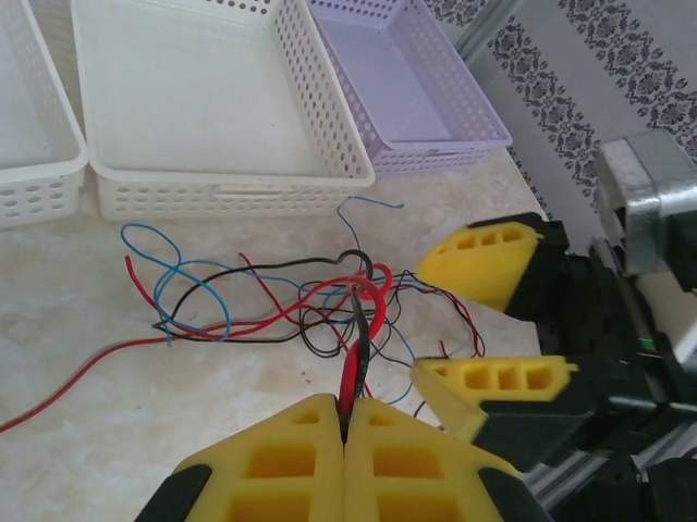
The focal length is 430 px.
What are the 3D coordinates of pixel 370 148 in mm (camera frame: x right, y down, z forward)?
(34, -134, 493)

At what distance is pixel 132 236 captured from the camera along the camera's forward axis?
0.376m

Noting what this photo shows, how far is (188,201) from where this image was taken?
37.5cm

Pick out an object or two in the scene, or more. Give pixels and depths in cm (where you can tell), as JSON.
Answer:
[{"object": "purple basket", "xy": [436, 158], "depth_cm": 56.4}, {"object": "cables", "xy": [351, 364]}]

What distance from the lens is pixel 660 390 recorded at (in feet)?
0.512

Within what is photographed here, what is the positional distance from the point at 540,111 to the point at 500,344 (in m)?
0.487

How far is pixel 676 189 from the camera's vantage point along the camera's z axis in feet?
0.451

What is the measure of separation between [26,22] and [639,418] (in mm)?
471

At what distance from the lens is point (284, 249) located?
44.5 centimetres

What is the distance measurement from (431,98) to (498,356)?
1.409 feet

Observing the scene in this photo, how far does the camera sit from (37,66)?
1.123 feet

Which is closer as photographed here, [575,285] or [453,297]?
[575,285]

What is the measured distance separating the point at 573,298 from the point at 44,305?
1.172 feet

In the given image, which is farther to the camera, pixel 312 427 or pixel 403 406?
pixel 403 406

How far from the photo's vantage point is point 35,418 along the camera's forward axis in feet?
0.941

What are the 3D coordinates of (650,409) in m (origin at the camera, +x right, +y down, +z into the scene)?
(0.112, 0.052, 0.153)

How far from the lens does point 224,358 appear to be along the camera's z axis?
365 millimetres

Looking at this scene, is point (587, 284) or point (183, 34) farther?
point (183, 34)
